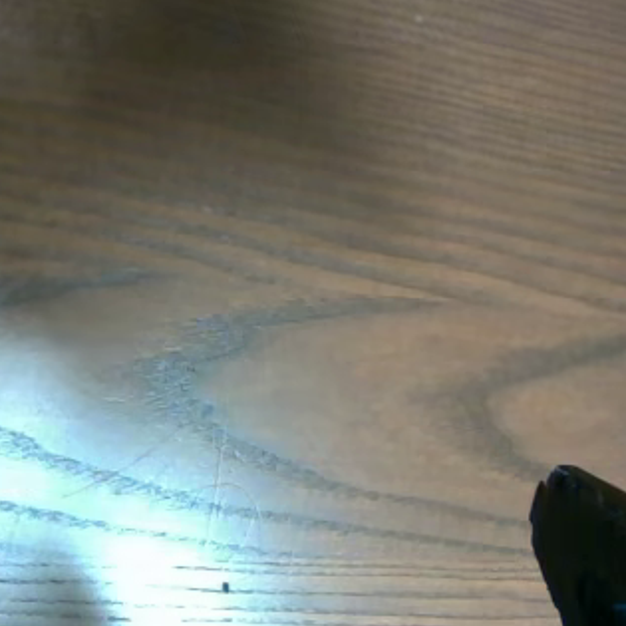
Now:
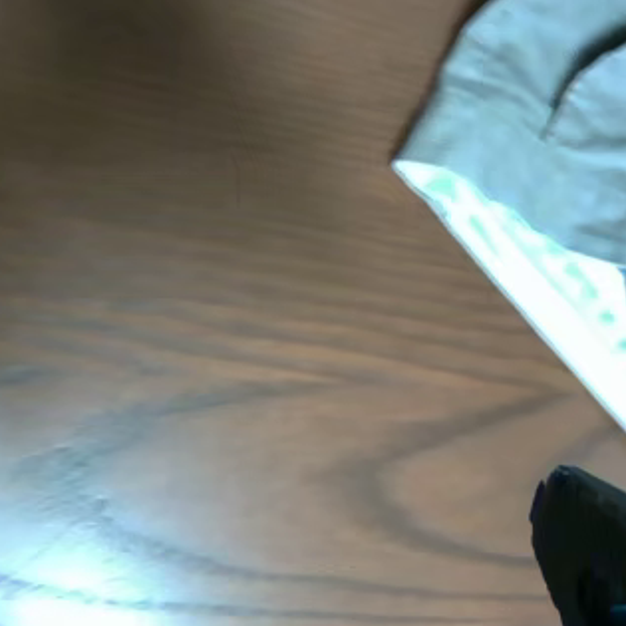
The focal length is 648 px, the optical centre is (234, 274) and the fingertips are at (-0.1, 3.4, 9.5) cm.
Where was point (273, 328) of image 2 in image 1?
[383, 243]
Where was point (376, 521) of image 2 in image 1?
[484, 448]
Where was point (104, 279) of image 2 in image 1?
[210, 184]
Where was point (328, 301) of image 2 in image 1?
[442, 216]
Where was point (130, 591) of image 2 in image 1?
[234, 497]
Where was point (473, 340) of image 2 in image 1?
[596, 266]
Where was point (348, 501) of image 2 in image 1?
[456, 426]
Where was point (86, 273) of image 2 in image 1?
[194, 178]
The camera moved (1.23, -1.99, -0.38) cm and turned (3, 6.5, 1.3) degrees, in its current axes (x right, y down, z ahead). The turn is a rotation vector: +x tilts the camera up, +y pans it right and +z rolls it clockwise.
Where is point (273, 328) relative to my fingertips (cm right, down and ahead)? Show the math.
Same point in image 1: (383, 243)
Lens distortion: small
Without the rotation = (383, 243) rotated by (-3, -6.5, -1.3) degrees = (307, 275)
Disparity in y = 275 - 328 = -53 px
Pixels from centre = 275 - 274 = 1 px
Depth = (focal length × move down - pixels from centre × move ahead) / disparity = (648 × (-1.99) - 1 × (-0.38)) / (-53) = (-1289.52 - (-0.38)) / (-53) = -1289.14 / (-53) = 24.3 cm
Right of the camera = (x - centre x) × depth / focal length = (273 - 234) × 24.3 / 648 = 1.5 cm
Down from the camera = (y - centre y) × depth / focal length = (328 - 274) × 24.3 / 648 = 2.0 cm
Offset = (right, down, depth) - fingertips = (1.5, 2.0, 24.3) - (-0.1, 3.4, 9.5) = (1.6, -1.4, 14.8) cm
If I closed now, would that point be between the fingertips? no
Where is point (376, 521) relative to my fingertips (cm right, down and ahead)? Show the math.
Same point in image 1: (484, 448)
Lens distortion: small
Without the rotation = (484, 448) rotated by (-3, -6.5, -1.3) degrees = (410, 473)
Disparity in y = 473 - 521 = -48 px
Pixels from centre = 473 - 274 = 199 px
Depth = (focal length × move down - pixels from centre × move ahead) / disparity = (648 × (-1.99) - 199 × (-0.38)) / (-48) = (-1289.52 - (-75.62)) / (-48) = -1213.9 / (-48) = 25.3 cm
Right of the camera = (x - centre x) × depth / focal length = (376 - 234) × 25.3 / 648 = 5.5 cm
Down from the camera = (y - centre y) × depth / focal length = (521 - 274) × 25.3 / 648 = 9.6 cm
Offset = (right, down, depth) - fingertips = (5.5, 9.6, 25.3) - (-0.1, 3.4, 9.5) = (5.6, 6.2, 15.8) cm
If I closed now, would that point be between the fingertips? no
